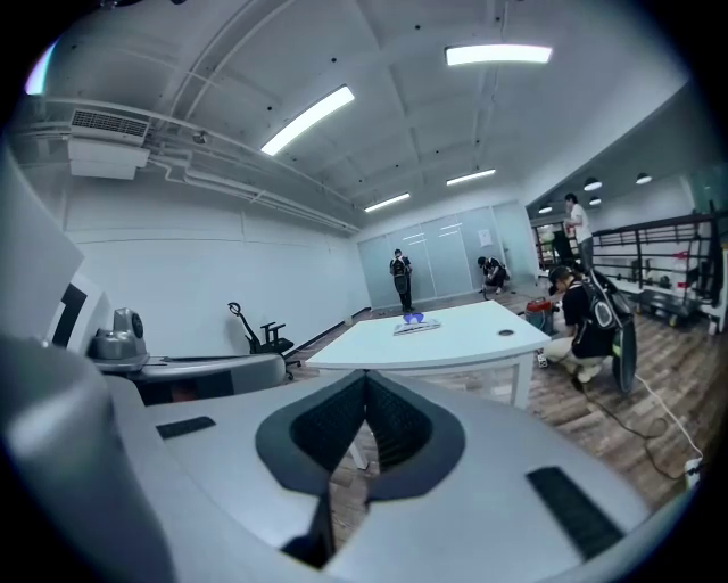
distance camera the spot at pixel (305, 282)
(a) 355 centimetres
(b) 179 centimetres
(a) 355 centimetres
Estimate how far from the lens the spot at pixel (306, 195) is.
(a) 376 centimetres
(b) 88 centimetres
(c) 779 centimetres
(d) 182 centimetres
(a) 376 centimetres
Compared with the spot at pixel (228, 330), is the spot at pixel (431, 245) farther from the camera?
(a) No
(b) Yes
(b) Yes
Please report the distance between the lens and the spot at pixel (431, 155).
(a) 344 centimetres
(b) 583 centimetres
(a) 344 centimetres
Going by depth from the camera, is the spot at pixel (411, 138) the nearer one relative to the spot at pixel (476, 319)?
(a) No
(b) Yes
(a) No
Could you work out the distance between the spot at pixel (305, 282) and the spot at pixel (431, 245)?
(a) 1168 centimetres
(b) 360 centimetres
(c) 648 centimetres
(b) 360 centimetres
